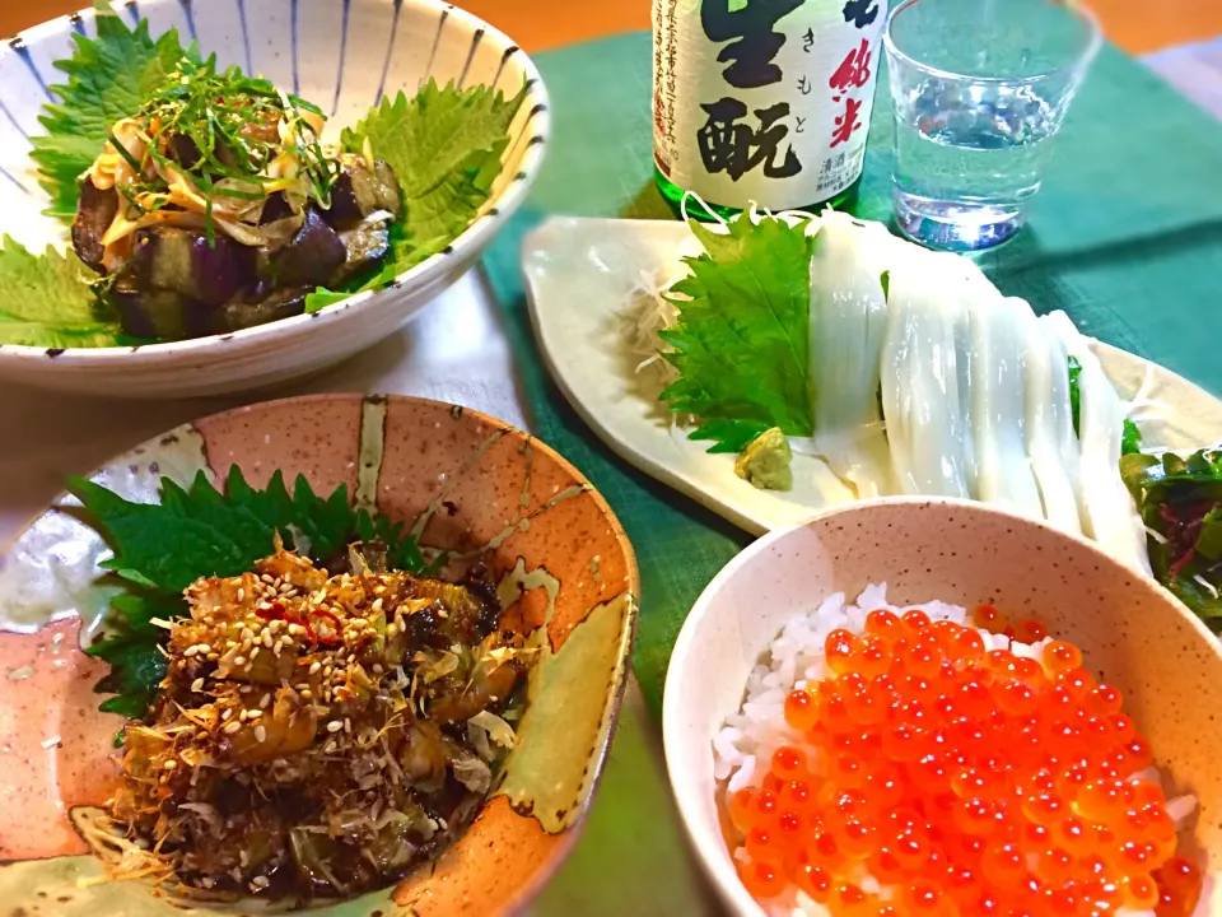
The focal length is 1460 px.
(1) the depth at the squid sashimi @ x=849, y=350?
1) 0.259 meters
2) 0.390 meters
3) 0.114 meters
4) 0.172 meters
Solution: 2
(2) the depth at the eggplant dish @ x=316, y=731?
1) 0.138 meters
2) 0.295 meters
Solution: 2
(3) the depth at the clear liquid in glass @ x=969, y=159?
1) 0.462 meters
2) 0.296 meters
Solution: 1
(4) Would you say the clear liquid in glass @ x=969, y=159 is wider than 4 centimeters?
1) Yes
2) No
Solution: 1
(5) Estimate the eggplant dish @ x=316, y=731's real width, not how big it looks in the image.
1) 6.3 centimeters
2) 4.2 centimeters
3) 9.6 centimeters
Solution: 3
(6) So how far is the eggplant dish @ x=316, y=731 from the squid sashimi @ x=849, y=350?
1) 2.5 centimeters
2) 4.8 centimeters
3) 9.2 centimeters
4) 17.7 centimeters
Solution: 4
